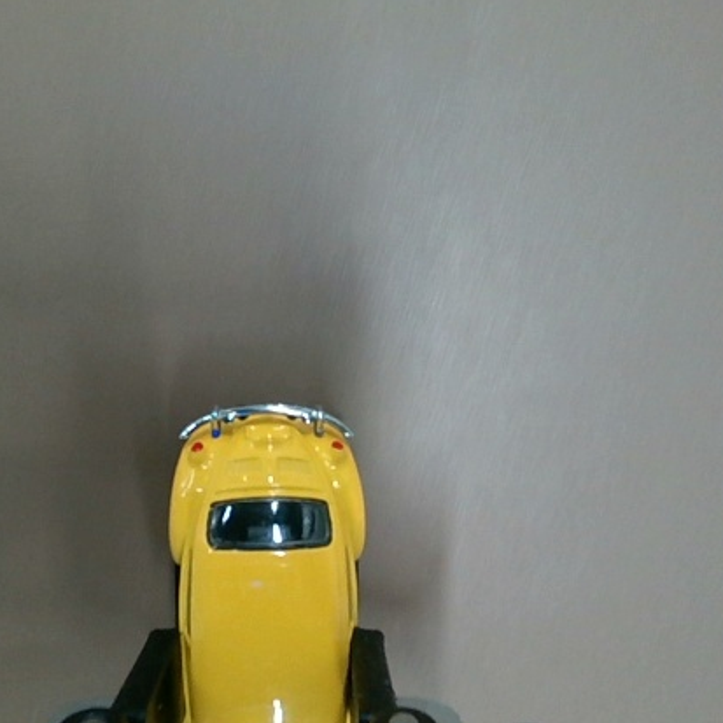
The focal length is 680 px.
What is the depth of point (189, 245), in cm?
16.4
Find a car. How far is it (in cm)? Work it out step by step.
Pixel: (268, 526)
Edges: (177, 614), (357, 614)
Size in the image = 357 − 177 = 180 px
Physical size ≈ 3.9 cm
Depth = focal length × physical size / size in the image = 680 × 3.9 / 180 = 14.7 cm
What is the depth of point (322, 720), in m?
0.143
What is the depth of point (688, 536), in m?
0.175
